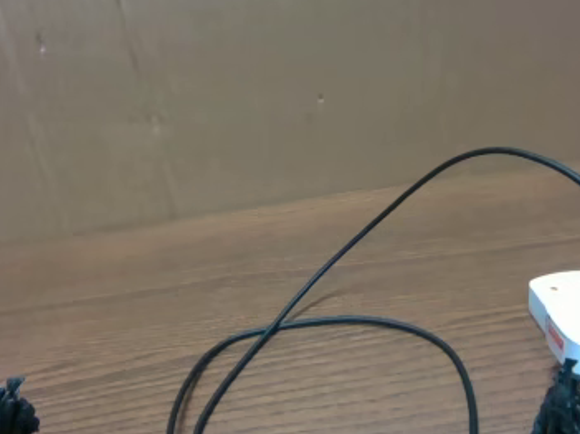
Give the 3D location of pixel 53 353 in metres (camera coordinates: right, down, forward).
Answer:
(-0.198, 0.115, 0.443)

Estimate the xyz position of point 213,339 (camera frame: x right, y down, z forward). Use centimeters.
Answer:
(-6.0, 9.7, 42.4)

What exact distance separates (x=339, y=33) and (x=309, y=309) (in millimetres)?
298

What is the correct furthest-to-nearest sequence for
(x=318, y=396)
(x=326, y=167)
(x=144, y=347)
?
(x=326, y=167) → (x=144, y=347) → (x=318, y=396)

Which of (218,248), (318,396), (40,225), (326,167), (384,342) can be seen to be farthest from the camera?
(40,225)

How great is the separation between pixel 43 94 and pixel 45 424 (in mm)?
382

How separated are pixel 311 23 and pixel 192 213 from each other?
0.860 feet

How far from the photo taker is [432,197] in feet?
1.927

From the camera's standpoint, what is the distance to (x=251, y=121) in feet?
1.988

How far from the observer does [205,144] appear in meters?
0.619

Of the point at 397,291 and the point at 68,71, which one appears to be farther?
the point at 68,71

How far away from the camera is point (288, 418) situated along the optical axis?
0.339 m

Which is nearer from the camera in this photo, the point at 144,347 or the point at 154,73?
the point at 144,347

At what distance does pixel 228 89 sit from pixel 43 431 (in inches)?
15.04

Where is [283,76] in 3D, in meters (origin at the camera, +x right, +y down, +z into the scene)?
(-0.008, -0.153, 0.584)

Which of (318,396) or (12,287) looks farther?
(12,287)

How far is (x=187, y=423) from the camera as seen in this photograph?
349 mm

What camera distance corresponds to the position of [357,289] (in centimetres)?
45.4

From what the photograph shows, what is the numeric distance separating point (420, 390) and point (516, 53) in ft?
1.293

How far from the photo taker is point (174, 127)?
61.2cm

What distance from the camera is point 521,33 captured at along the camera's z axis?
0.559m

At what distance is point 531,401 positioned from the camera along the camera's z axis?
0.319 metres

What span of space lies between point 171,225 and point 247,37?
23.6cm
